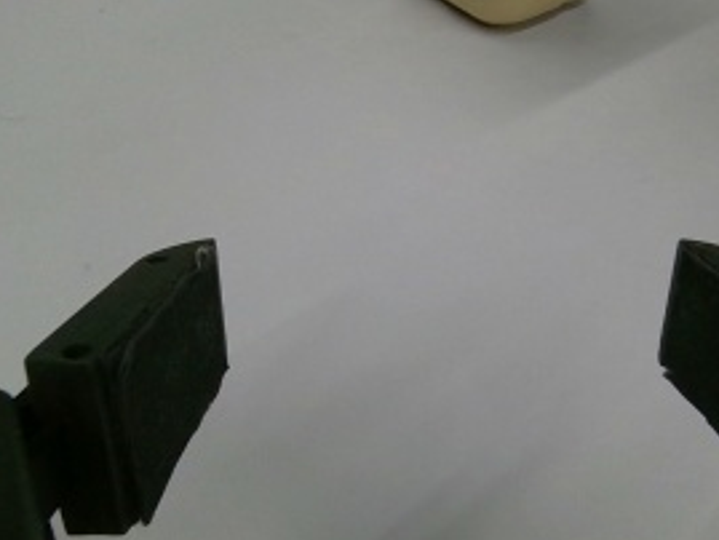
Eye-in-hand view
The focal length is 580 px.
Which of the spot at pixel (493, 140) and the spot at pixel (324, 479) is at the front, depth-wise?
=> The spot at pixel (324, 479)
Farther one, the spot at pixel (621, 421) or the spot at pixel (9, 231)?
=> The spot at pixel (9, 231)
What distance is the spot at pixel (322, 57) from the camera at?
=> ~0.277 metres
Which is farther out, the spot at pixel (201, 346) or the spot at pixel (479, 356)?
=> The spot at pixel (479, 356)
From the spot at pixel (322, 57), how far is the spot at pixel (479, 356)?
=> ~0.172 metres
